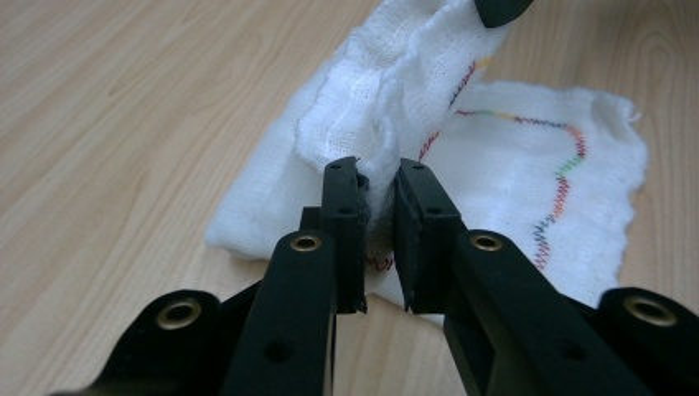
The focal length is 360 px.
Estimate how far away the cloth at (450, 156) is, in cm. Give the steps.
True size ≈ 17.4 cm
Endpoints: (287, 107), (632, 212)
Apparent size = √((632 − 287)² + (212 − 107)²) = 361 px
Distance from the camera = focal length × true size ÷ apparent size = 360 × 17.4 ÷ 361 = 17.4 cm
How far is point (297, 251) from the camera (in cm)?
7.0
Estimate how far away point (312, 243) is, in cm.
7.4
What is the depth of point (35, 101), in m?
0.22
